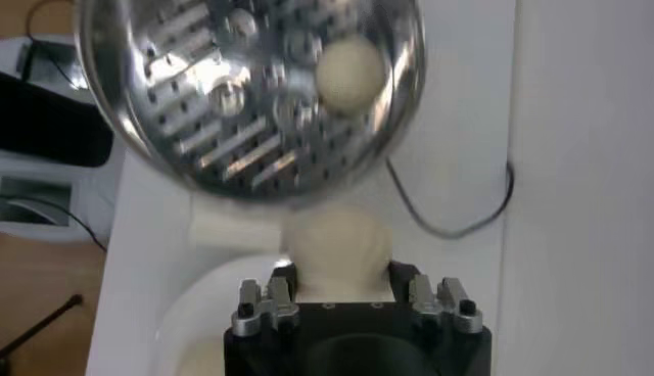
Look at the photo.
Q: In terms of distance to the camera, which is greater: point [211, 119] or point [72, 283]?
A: point [72, 283]
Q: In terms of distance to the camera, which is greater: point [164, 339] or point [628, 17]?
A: point [628, 17]
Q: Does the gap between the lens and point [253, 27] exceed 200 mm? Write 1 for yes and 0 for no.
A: 1
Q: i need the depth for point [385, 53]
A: 339 mm
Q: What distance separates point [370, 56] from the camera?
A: 328 mm
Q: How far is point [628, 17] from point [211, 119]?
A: 784 mm
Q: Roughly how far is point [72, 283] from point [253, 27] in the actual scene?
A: 1163 mm
